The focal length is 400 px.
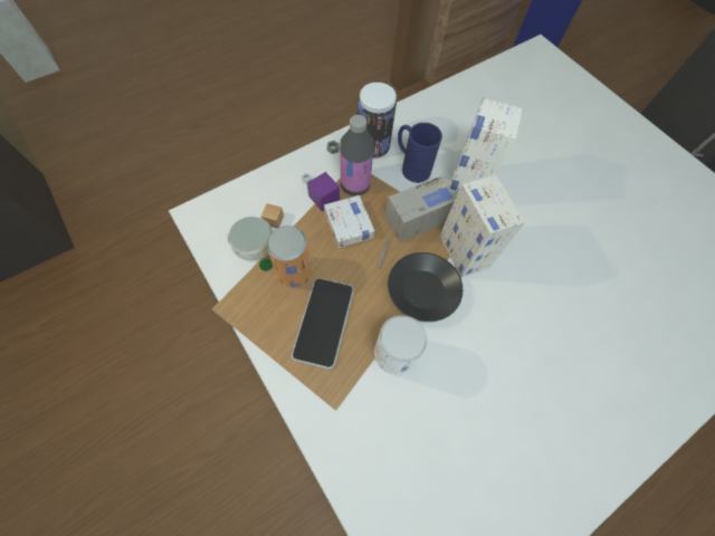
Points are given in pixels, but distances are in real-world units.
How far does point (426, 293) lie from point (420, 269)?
49 mm

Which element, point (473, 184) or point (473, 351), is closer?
point (473, 184)

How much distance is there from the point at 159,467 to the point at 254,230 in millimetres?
844

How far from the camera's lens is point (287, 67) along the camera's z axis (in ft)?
6.163

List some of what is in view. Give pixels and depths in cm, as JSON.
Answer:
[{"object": "block", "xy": [273, 214], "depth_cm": 79.0}, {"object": "plate", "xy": [425, 287], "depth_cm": 76.3}, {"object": "bottle", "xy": [356, 158], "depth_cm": 74.3}, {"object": "jar", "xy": [379, 114], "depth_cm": 78.2}]

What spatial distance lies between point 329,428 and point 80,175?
1528 millimetres

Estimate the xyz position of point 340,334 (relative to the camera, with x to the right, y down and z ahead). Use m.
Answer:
(-0.031, 0.119, 0.715)

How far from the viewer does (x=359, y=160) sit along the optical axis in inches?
29.49

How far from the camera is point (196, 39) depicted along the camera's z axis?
194.1 cm

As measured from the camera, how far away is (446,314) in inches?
28.54

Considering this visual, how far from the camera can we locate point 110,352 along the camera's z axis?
129.3 centimetres

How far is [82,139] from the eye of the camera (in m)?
1.659

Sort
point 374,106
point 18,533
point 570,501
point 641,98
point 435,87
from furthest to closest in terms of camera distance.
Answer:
1. point 641,98
2. point 18,533
3. point 435,87
4. point 374,106
5. point 570,501

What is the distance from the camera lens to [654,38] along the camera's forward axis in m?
2.055

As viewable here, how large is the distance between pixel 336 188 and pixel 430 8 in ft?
3.851

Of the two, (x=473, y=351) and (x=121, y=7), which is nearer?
(x=473, y=351)

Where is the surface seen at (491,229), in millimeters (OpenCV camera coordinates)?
(208, -60, 624)

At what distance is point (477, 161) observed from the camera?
2.413 feet
